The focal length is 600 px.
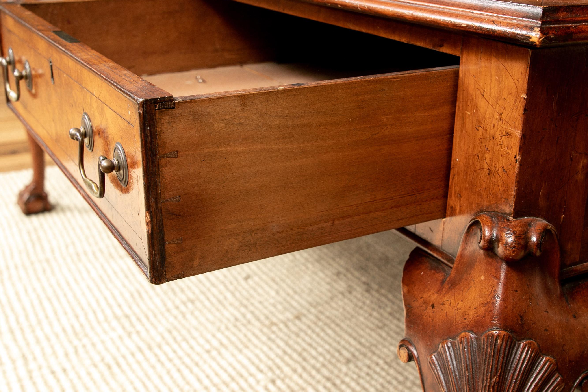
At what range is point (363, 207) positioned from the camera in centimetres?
51

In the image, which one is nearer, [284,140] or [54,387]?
[284,140]

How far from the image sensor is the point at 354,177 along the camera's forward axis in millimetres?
488

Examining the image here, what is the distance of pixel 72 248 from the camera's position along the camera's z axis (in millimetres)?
1026

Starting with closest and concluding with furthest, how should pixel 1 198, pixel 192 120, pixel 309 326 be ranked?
pixel 192 120, pixel 309 326, pixel 1 198

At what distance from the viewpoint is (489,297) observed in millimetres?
479

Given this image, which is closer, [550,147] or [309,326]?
[550,147]

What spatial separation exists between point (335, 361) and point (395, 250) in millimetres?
338

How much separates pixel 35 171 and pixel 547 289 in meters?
0.93

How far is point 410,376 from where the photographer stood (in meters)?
0.71

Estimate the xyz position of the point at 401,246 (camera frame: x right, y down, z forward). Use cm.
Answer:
(19, 9, 104)

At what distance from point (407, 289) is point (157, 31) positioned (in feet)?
1.80

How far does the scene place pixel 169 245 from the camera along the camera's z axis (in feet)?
1.41

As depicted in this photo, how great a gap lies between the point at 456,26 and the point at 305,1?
207 mm

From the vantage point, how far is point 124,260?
39.0 inches

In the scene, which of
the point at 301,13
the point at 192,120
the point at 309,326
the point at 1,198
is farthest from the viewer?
the point at 1,198

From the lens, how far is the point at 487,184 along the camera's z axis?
49 centimetres

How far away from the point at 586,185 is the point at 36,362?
64 cm

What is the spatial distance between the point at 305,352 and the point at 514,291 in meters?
0.35

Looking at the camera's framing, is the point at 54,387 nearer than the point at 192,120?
No

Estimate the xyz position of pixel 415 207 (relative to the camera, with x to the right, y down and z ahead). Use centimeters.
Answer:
(11, 1, 53)

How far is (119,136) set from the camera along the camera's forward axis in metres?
0.45

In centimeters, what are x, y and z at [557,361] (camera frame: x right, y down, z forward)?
(21, 13, 49)
